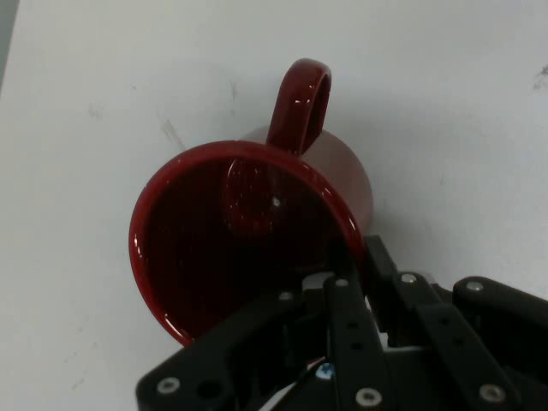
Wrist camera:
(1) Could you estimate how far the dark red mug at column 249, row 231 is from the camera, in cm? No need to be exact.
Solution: 26
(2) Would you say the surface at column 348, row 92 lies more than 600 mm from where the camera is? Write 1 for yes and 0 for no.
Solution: 0
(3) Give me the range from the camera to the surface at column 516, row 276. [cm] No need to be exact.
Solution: 25
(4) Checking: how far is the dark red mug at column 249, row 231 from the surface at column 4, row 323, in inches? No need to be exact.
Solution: 9
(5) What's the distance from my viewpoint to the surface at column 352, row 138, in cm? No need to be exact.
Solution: 28
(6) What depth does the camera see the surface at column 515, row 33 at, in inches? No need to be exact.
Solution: 10
